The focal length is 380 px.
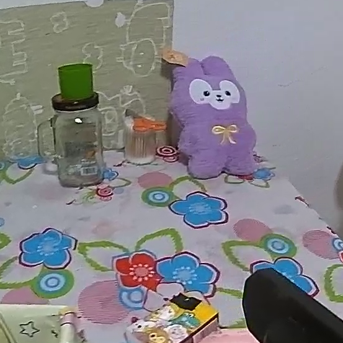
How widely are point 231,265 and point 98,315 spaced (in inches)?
6.56

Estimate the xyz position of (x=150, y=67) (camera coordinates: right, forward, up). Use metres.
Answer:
(-0.035, 0.683, 0.190)

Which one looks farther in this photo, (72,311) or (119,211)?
(119,211)

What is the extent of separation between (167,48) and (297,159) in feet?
1.29

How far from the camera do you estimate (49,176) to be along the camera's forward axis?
61.7 centimetres

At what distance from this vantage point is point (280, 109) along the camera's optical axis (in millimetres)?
784

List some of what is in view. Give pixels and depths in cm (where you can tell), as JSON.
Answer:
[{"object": "basket", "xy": [4, 331], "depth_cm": 23.9}, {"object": "small pot", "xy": [140, 141], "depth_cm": 65.1}, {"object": "bunny", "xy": [214, 119], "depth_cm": 61.9}, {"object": "clear glass jar", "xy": [78, 144]}, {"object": "table", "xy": [271, 220], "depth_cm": 52.4}]

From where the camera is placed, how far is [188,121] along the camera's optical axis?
0.63m

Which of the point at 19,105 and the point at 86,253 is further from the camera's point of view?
the point at 19,105

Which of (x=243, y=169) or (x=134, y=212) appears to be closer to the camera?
(x=134, y=212)

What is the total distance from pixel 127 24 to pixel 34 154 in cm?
29.9

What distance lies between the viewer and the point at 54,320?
24.1 cm

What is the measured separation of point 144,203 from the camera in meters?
0.55

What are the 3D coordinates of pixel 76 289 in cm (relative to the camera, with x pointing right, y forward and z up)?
(-10.1, 38.9, -12.7)

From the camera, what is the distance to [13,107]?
64.5 centimetres

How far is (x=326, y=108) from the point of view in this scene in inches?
31.94

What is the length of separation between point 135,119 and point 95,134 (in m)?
0.09

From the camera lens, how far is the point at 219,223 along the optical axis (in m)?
0.51
